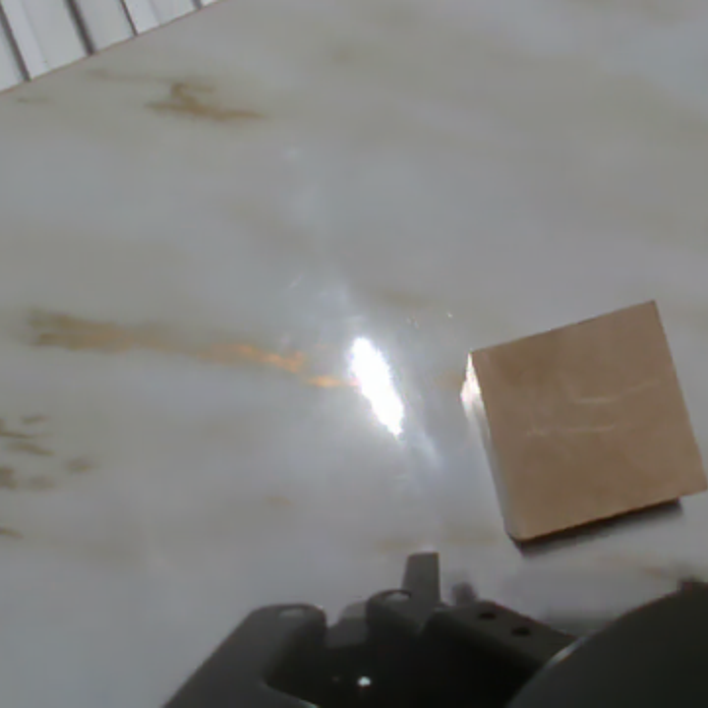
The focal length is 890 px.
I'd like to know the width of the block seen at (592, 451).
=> About 5.9 cm
